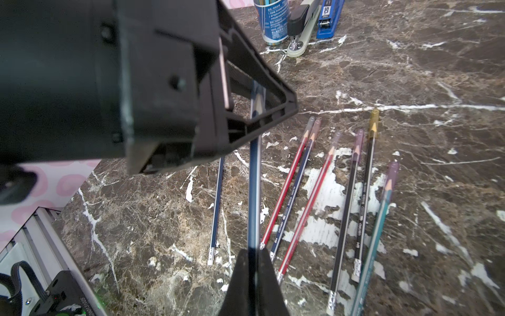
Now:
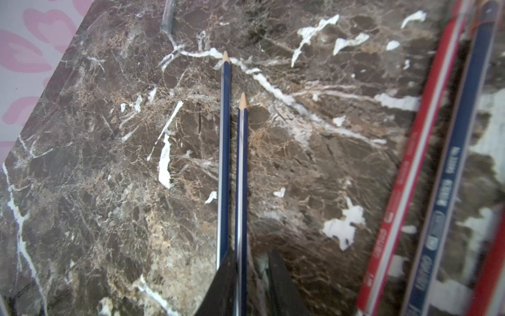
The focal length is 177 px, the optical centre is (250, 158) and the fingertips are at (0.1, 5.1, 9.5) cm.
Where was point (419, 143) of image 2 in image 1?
[287, 185]
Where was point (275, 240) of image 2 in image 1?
[236, 222]
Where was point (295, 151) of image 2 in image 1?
[248, 186]
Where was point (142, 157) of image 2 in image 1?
[177, 187]
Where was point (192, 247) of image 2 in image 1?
[200, 228]
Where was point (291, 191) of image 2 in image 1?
[244, 202]
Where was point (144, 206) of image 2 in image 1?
[177, 211]
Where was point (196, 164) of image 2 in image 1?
[205, 191]
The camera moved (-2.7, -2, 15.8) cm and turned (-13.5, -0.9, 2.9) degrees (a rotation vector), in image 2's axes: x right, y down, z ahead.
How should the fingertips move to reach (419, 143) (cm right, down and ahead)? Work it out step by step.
Same point in image 1: (287, 185)
Lens distortion: small
Corrected for the turn = (287, 185) rotated by (13.5, 0.9, -2.9) degrees = (290, 141)
Shift in x = 290 - 419 = -129 px
Pixels from centre = 290 - 250 = 40 px
Depth = (focal length × move right - pixels from centre × move ahead) / shift = (177 × (-2.7) - 40 × 15.8) / (-129) = (-477.9 - 632) / (-129) = -1109.9 / (-129) = 8.6 cm
Right of the camera = (x - centre x) × depth / focal length = (419 - 250) × 8.6 / 177 = 8.2 cm
Down from the camera = (y - centre y) × depth / focal length = (143 - 158) × 8.6 / 177 = -0.7 cm
Offset = (right, down, depth) - fingertips = (8.2, -0.7, 8.6) - (0.1, 5.1, 9.5) = (8.1, -5.8, -0.9) cm
Between the fingers? no
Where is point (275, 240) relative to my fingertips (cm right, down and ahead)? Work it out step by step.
Same point in image 1: (236, 222)
Lens distortion: small
Corrected for the turn = (236, 222) rotated by (13.5, 0.9, -2.9) degrees = (242, 178)
Shift in y = 178 - 240 = -62 px
Pixels from centre = 178 - 158 = 20 px
Depth = (focal length × move down - pixels from centre × move ahead) / shift = (177 × (-2) - 20 × 15.8) / (-62) = (-354 - 316) / (-62) = -670 / (-62) = 10.8 cm
Right of the camera ≈ 1.5 cm
Down from the camera ≈ 4.6 cm
Offset = (right, down, depth) - fingertips = (1.5, 4.6, 10.8) - (0.1, 5.1, 9.5) = (1.4, -0.5, 1.3) cm
Between the fingers? maybe
